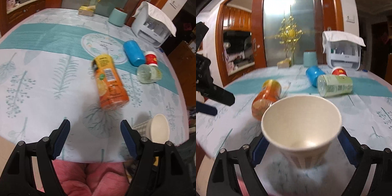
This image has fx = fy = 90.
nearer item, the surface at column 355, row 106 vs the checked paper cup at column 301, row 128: checked paper cup at column 301, row 128
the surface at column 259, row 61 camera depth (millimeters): 945
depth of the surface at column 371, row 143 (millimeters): 101
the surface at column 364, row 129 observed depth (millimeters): 132
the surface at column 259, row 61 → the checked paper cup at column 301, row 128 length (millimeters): 1037
